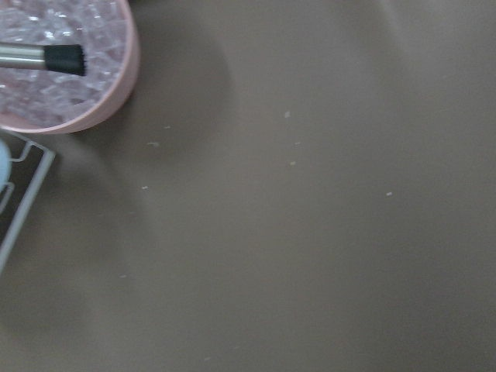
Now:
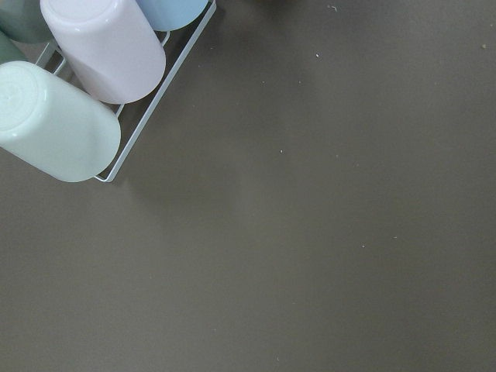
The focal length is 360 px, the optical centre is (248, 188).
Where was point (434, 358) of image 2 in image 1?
out of view
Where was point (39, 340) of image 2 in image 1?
out of view
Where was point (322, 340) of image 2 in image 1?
out of view
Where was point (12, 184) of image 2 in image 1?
out of view
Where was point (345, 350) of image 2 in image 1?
out of view
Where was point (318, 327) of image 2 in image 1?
out of view
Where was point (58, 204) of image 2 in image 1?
out of view
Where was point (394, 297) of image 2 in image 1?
out of view
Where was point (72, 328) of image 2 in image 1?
out of view
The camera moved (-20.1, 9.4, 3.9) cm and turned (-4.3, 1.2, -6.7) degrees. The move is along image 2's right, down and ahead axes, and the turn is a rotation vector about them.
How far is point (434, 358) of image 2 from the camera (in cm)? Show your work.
Match in image 1: out of view, so can't triangulate
Estimated depth ≈ 38.2 cm
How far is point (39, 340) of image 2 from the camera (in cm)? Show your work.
Match in image 1: out of view, so can't triangulate
Estimated depth ≈ 38.6 cm
